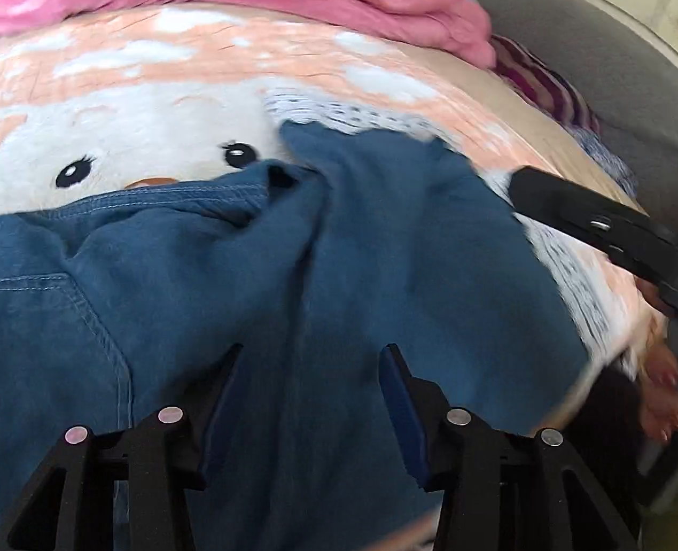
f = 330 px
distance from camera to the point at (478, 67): 88.3 centimeters.
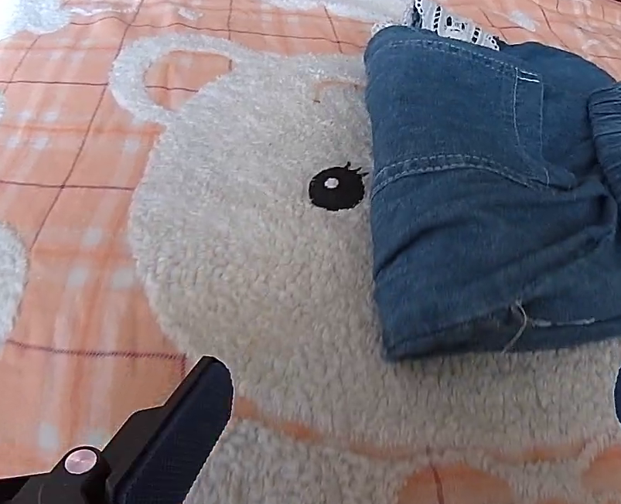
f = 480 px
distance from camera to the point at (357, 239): 19.7 centimeters.
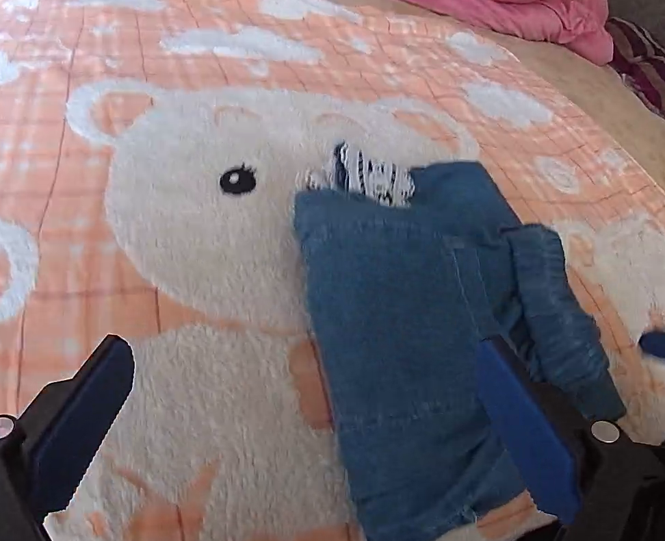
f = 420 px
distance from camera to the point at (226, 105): 33.5 centimeters.
